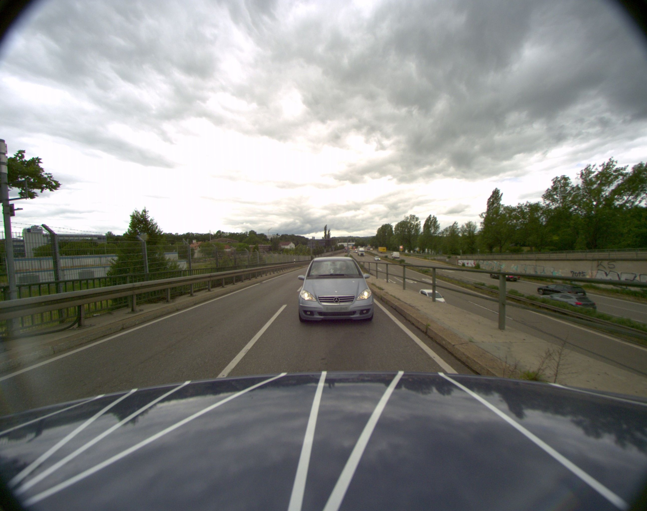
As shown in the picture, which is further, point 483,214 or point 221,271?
point 483,214

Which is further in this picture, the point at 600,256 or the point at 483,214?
the point at 483,214

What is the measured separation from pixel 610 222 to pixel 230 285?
195ft

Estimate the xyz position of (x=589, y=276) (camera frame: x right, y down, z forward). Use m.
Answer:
(34.96, 2.41, 30.04)

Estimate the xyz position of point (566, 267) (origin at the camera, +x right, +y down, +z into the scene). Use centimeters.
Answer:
(3503, 134, 3290)

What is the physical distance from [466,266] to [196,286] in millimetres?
63824

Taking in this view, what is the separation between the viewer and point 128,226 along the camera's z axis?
10.6 m

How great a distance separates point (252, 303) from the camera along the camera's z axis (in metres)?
8.50

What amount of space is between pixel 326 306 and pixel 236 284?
416 inches

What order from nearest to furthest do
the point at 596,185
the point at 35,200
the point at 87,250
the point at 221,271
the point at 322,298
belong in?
the point at 322,298, the point at 87,250, the point at 35,200, the point at 221,271, the point at 596,185

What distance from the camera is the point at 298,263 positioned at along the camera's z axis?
36.2m

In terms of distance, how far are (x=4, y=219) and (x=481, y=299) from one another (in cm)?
3227

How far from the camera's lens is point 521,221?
4780 centimetres

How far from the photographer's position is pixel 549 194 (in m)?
46.1

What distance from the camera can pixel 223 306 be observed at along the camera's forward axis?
8.18 m

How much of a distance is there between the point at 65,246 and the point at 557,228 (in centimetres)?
7737

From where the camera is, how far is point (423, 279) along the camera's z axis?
39934 mm

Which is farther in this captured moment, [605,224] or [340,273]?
[605,224]

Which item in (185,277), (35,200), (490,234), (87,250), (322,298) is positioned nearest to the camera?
(322,298)

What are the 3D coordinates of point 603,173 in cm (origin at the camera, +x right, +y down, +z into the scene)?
(4723, -1426, 3854)

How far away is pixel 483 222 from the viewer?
59.7 meters

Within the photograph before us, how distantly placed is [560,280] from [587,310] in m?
22.4

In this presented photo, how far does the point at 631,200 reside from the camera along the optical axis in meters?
41.6
